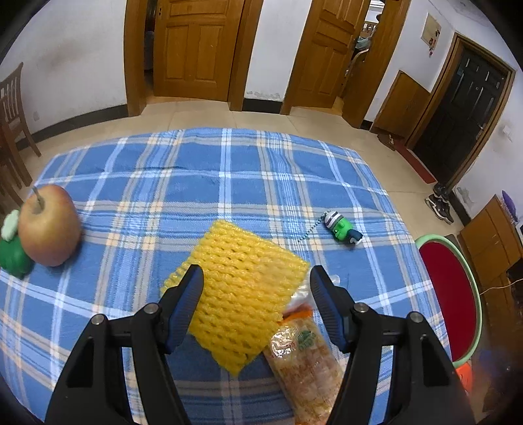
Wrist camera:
What's the grasp width for the green toy at x=336, y=223? -> My estimate is 2.0 centimetres.
From this vantage point, how far off is the blue checked cloth at x=146, y=195? -> It's about 17.9 centimetres away.
